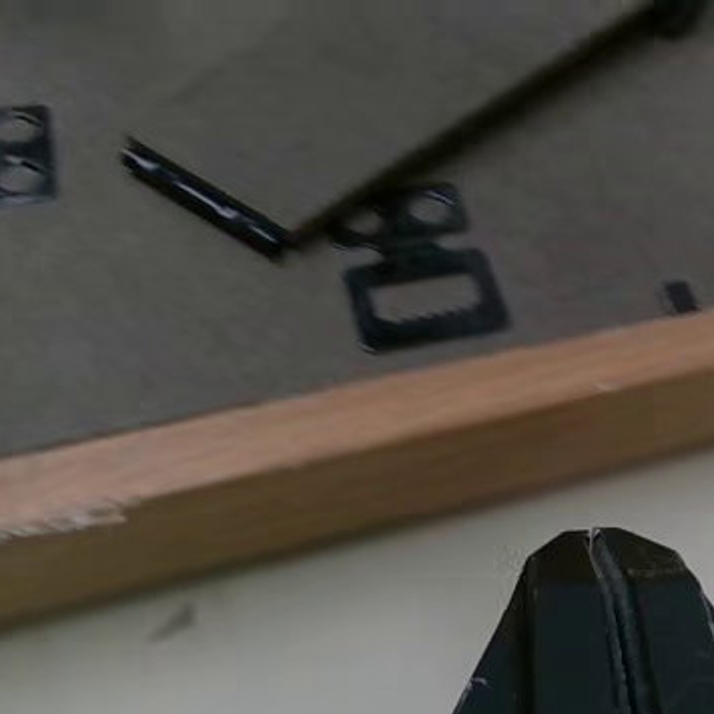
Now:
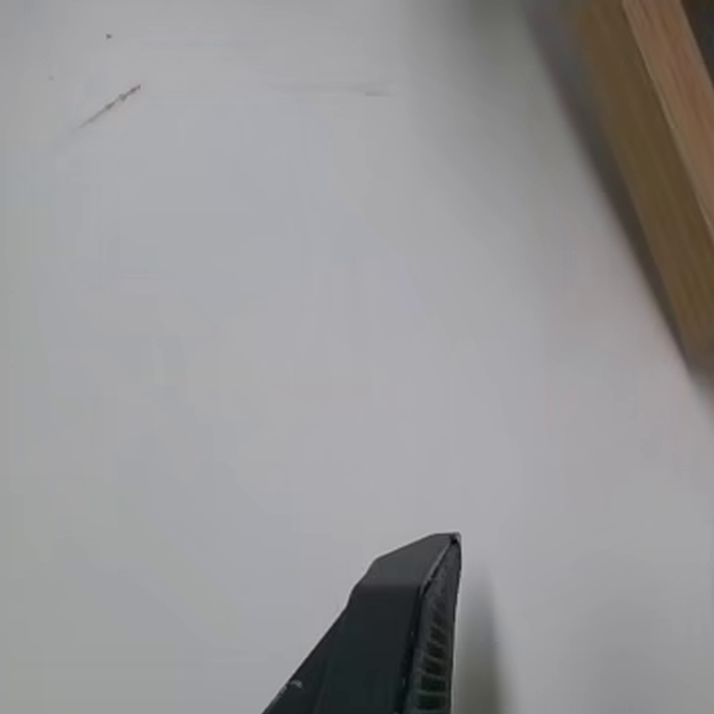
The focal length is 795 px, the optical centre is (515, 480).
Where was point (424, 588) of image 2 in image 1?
on the gripper
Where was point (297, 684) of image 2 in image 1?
on the gripper
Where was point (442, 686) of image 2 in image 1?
on the gripper
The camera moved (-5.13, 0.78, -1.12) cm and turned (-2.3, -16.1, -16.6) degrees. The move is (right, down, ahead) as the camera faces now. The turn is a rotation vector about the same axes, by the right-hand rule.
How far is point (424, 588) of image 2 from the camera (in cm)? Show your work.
Same point in image 1: it moves with the camera, so can't triangulate
Depth by eye ≈ 8.1 cm
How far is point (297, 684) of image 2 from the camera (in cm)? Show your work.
Same point in image 1: it moves with the camera, so can't triangulate
Depth by eye ≈ 7.0 cm
